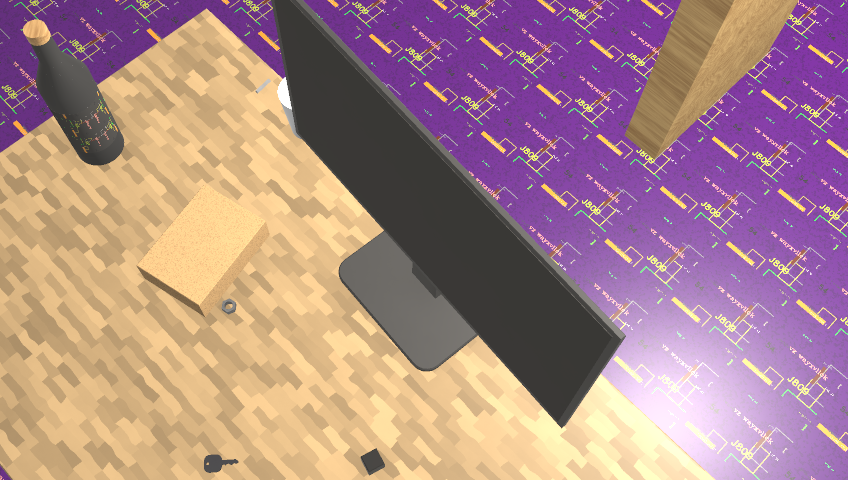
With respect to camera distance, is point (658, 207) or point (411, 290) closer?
point (411, 290)

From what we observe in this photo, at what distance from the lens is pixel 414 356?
136.2cm

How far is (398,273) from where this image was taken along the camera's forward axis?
141.7 centimetres

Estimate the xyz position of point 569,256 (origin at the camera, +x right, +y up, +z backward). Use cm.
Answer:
(34.3, -3.9, -220.2)

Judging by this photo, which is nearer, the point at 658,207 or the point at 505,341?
the point at 505,341

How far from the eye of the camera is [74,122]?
4.514 feet

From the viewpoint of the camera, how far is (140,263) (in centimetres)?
136.9

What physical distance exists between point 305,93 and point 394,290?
12.93 inches

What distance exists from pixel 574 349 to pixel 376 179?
1.218ft

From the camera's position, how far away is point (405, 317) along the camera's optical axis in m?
1.387

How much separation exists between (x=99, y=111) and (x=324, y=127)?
363 mm

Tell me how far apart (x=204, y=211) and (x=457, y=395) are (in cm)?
46.8

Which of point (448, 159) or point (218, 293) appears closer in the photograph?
point (448, 159)

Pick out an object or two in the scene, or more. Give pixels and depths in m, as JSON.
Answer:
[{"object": "block", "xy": [372, 461], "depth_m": 1.282}, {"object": "key", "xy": [216, 463], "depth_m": 1.297}]

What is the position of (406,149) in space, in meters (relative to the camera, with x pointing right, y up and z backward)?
(-0.020, 0.105, -1.080)

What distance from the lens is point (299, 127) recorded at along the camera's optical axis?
1.397 meters

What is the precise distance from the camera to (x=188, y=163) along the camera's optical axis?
4.917 ft

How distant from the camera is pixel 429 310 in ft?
4.570
